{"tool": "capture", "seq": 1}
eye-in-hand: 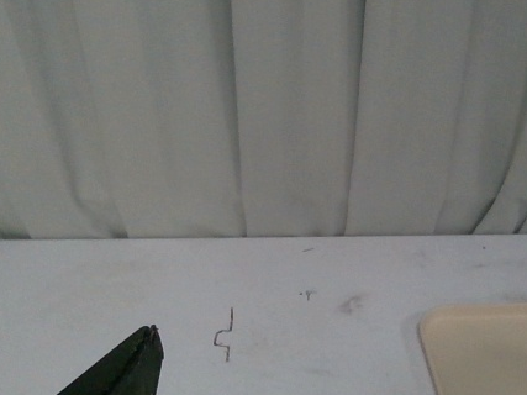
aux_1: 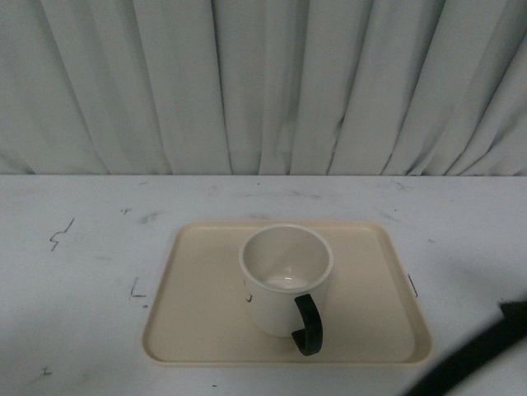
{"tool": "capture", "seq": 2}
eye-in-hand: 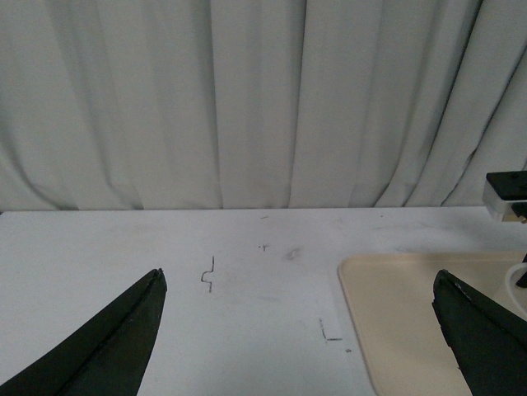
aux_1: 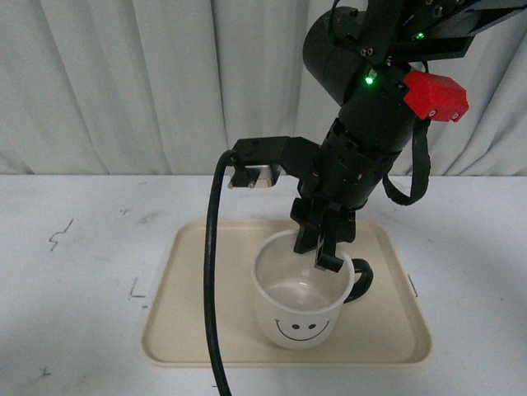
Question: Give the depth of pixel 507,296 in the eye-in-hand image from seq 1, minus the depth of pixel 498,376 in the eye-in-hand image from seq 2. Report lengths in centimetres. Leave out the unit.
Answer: 41.3

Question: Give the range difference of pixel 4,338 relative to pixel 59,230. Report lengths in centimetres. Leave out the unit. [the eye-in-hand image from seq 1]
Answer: -14.0

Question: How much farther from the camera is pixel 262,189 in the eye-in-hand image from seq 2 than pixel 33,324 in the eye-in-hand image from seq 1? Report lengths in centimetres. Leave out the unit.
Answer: 8.6

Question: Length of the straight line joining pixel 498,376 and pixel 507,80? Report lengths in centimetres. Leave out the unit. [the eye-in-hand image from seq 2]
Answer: 54.0

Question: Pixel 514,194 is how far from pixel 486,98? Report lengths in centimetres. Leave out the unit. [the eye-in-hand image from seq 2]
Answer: 24.0

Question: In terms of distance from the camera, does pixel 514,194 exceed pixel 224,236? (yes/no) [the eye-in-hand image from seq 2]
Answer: No

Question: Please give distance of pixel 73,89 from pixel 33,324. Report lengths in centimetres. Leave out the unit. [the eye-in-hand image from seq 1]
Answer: 23.5

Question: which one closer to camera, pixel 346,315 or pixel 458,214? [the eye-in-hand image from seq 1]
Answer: pixel 346,315

